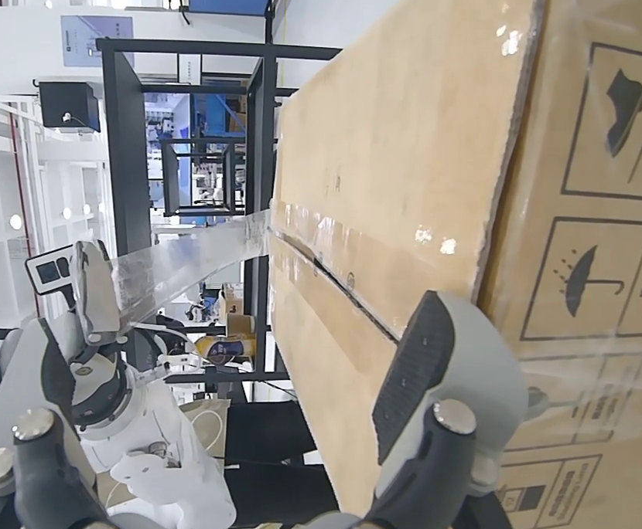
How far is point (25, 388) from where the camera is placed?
0.075 metres

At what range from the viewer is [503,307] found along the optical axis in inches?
4.21

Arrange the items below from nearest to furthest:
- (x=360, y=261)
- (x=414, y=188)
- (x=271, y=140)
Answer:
(x=414, y=188) → (x=360, y=261) → (x=271, y=140)

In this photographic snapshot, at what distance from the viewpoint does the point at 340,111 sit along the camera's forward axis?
0.202 m

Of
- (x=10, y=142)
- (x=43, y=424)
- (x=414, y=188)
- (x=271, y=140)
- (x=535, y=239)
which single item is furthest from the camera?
(x=10, y=142)

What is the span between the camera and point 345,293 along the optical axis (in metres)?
0.196

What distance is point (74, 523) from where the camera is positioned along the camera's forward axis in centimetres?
5.3

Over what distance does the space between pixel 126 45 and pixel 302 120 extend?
629 mm

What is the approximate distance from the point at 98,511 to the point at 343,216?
0.540 ft

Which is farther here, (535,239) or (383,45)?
(383,45)

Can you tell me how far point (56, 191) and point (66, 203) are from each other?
20.7 centimetres

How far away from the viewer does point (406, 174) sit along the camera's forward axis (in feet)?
0.454

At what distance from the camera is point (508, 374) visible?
0.085 m

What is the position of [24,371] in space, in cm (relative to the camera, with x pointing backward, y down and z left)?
(-7.9, 2.7, 7.3)

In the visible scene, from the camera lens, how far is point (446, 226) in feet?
0.385

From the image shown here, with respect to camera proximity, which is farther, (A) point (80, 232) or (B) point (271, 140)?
(A) point (80, 232)

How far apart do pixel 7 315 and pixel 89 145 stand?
8.417 feet

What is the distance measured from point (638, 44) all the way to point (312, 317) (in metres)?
0.200

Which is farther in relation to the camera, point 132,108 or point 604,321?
point 132,108

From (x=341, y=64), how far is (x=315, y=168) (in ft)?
0.212

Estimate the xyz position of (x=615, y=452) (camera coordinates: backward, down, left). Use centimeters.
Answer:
(-13.7, 6.5, -10.1)

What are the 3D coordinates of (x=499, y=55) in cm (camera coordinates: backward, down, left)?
(-9.7, -5.0, -4.3)

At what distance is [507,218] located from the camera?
101 millimetres
